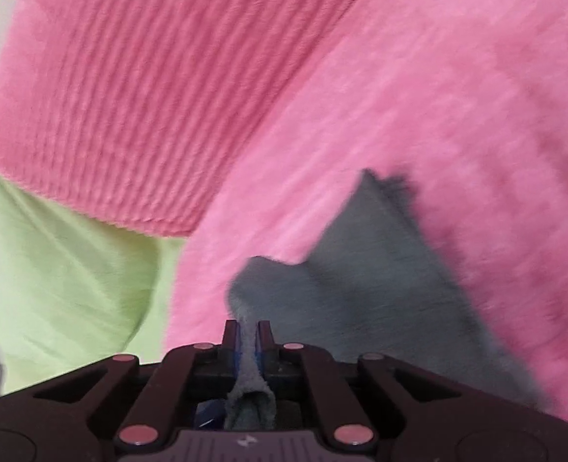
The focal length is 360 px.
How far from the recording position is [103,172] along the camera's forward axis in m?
0.48

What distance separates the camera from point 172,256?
2.146 feet

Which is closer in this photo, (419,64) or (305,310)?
(305,310)

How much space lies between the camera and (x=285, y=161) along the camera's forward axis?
1.155 ft

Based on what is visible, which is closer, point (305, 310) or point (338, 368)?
point (338, 368)

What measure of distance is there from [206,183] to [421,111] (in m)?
0.36

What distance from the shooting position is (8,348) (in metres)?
0.93

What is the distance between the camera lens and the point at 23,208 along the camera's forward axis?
1.778 feet

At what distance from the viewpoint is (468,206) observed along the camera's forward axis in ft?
0.50

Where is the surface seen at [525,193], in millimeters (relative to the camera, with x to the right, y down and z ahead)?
(99, -15, 125)

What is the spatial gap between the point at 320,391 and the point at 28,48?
0.52 m

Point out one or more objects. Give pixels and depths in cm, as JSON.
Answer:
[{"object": "folded grey cloth", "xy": [382, 281], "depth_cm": 15.5}, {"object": "green cloth", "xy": [67, 281], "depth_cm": 66.5}]

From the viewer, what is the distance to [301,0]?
0.35 metres

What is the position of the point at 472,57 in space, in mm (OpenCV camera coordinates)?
(113, -100, 177)

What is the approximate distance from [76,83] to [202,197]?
24.7cm

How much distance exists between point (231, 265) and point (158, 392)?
0.30 metres

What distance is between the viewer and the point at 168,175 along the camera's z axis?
19.45 inches

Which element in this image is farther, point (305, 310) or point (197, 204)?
point (197, 204)
